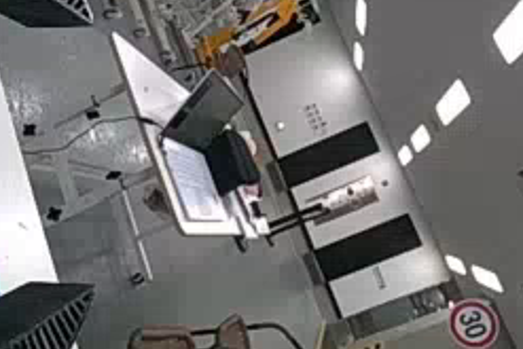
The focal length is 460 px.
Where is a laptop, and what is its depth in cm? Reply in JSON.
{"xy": [200, 121], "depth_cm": 137.6}
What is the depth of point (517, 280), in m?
5.577
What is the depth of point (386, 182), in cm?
845.9
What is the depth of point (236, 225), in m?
1.634
